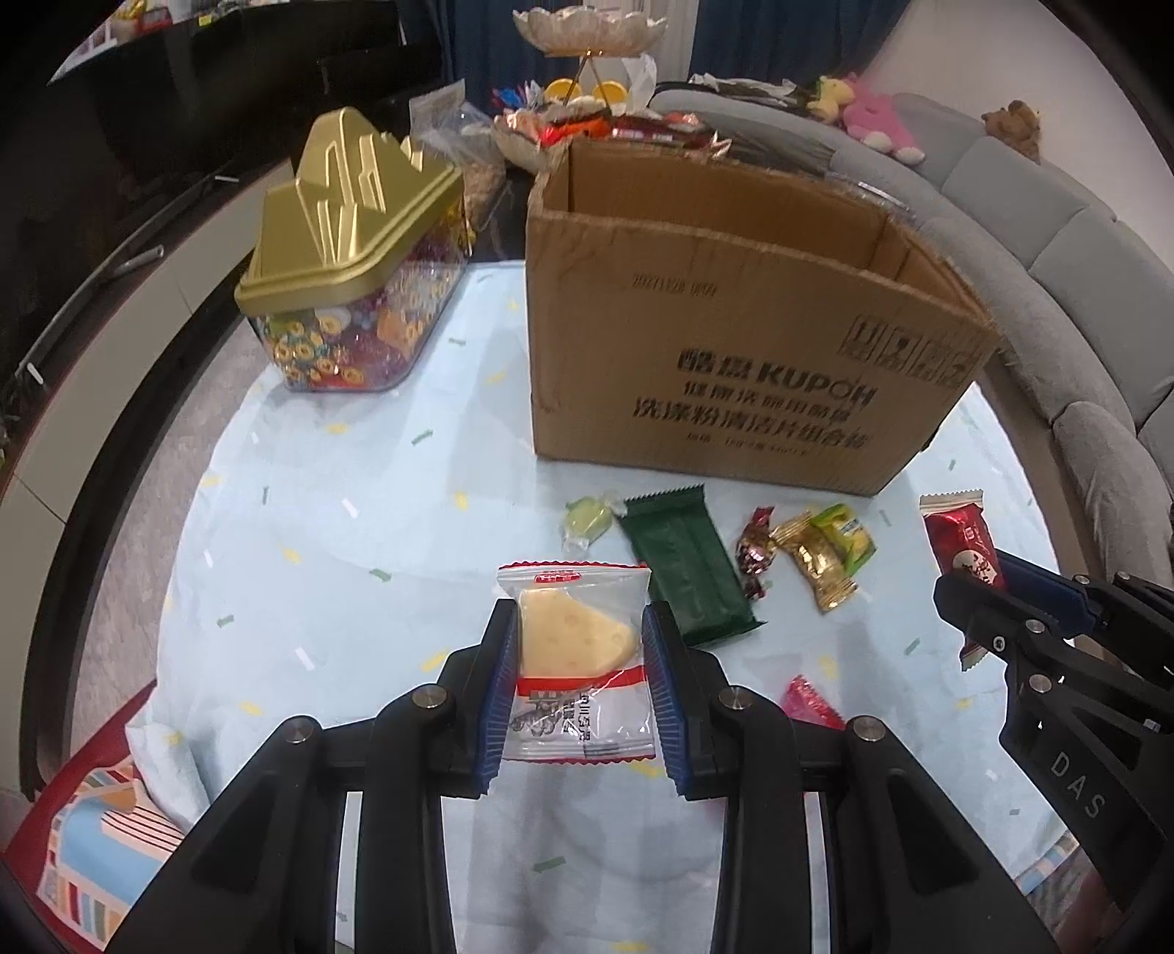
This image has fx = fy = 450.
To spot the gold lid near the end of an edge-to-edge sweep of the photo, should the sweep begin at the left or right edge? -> Right
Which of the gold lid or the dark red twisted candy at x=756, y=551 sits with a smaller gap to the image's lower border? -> The dark red twisted candy
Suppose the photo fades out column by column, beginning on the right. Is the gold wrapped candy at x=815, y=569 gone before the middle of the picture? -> Yes
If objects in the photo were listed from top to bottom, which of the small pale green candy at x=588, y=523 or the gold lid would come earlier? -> The gold lid
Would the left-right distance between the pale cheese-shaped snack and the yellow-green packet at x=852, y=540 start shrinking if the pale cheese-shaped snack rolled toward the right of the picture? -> Yes
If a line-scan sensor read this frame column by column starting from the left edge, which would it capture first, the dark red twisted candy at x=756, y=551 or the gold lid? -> The gold lid
